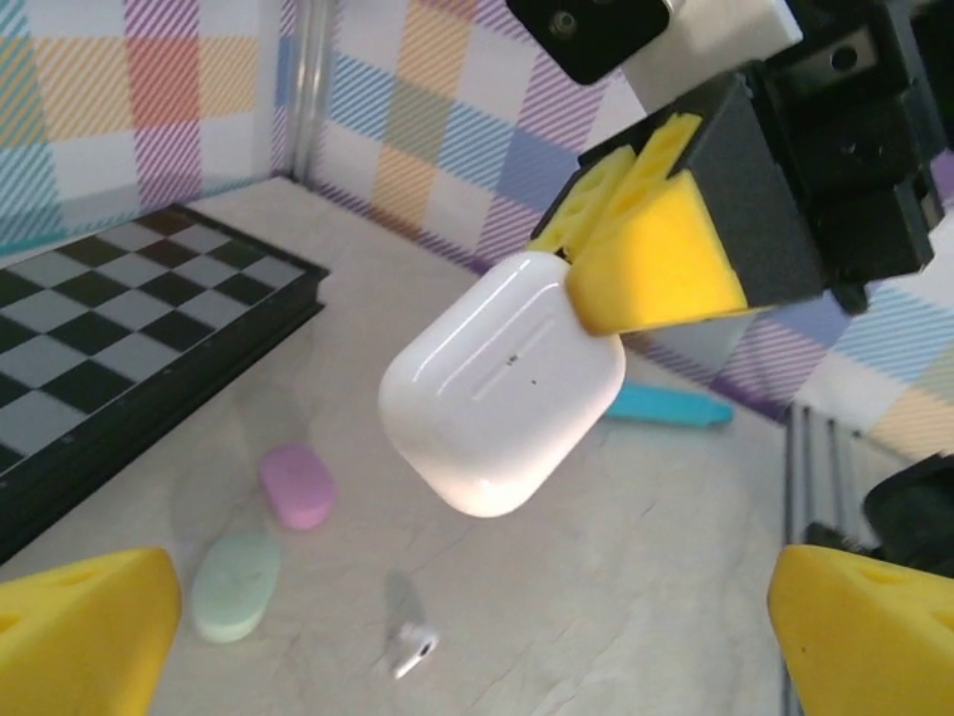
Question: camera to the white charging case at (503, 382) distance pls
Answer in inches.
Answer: Depth: 4.9 inches.

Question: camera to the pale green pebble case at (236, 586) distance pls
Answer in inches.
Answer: Depth: 12.3 inches.

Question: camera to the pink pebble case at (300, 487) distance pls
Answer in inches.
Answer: Depth: 14.8 inches.

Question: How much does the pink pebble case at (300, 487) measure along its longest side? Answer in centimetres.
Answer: Roughly 6.0 centimetres.

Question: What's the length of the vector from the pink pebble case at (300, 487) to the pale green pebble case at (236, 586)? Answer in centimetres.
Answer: Straight line: 7.7 centimetres.

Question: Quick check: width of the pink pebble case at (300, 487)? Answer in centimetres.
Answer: Close to 4.0 centimetres.

